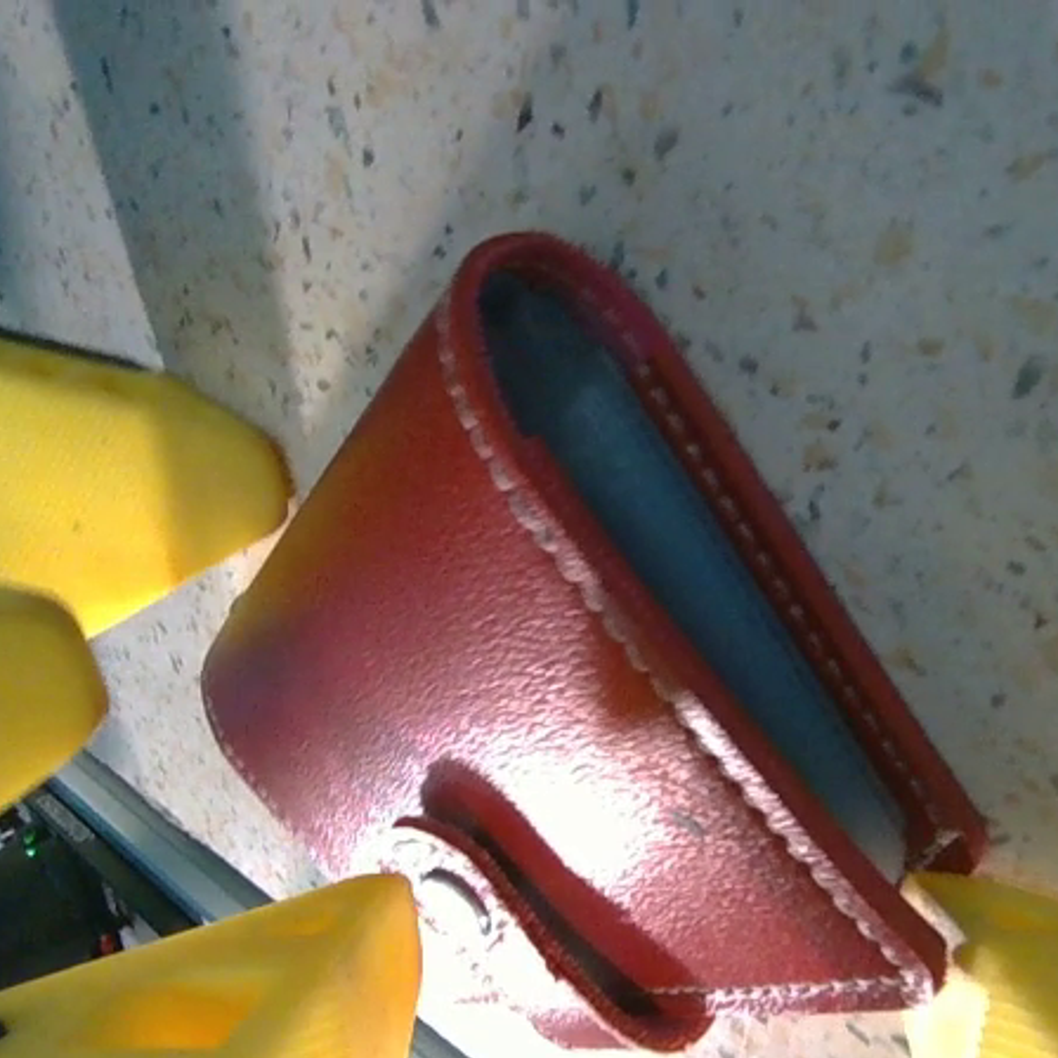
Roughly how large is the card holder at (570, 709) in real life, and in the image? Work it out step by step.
Real size ≈ 6.9 cm
Edges: (361, 417), (761, 1016)
Size in the image = √((761 - 361)² + (1016 - 417)²) = 720 px
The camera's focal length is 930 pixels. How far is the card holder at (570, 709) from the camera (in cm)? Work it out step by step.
Depth = focal length · real size / size in the image = 930 · 6.9 / 720 = 8.9 cm
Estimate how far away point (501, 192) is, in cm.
9.4
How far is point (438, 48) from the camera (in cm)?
9.1
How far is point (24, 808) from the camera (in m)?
0.386
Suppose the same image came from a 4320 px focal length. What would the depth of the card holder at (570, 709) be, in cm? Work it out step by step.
Depth = focal length · real size / size in the image = 4320 · 6.9 / 720 = 41.4 cm
